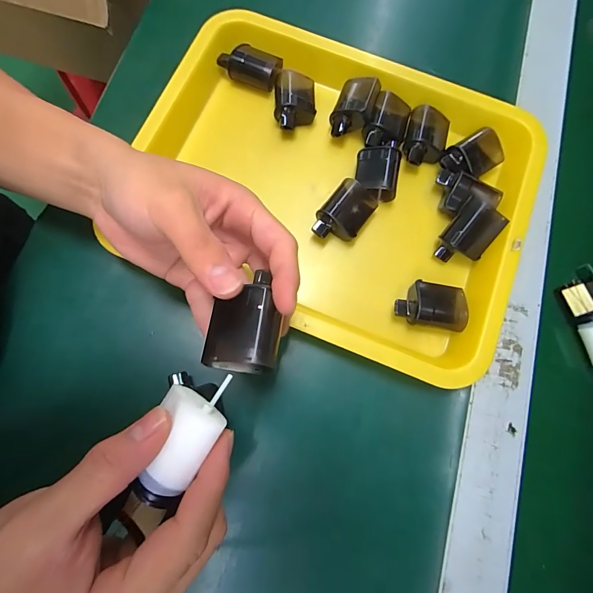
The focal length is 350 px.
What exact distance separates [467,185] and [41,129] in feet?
1.060

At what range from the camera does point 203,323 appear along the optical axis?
20.0 cm

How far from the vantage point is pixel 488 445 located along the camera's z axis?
276 millimetres

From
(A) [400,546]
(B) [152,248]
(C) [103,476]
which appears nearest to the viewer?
(C) [103,476]

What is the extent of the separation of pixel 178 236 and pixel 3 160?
6.12 inches

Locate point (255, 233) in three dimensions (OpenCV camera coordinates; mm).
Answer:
(-23, -34, 190)

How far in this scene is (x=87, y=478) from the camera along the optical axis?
0.135m

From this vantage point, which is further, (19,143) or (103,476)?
(19,143)

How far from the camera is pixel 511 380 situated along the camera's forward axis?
0.289 meters

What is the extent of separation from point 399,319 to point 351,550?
0.178 metres

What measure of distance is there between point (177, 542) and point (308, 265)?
0.703 ft

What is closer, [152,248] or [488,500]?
[152,248]

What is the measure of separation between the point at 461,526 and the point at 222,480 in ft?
0.701

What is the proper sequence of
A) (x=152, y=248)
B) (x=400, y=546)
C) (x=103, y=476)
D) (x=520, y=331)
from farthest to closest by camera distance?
(x=520, y=331), (x=400, y=546), (x=152, y=248), (x=103, y=476)

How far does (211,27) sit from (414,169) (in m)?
0.232

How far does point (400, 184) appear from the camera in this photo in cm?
32.6

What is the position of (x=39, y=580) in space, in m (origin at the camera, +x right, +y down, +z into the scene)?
(-0.090, 0.099, 0.122)

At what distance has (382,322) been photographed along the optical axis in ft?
0.962

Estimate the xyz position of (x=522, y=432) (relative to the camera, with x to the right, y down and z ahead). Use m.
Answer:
(0.182, 0.110, 0.279)

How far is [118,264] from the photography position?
29.6 centimetres

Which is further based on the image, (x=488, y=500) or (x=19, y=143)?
(x=488, y=500)

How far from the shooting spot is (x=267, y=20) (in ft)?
1.066

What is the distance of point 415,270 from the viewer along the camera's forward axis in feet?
0.995
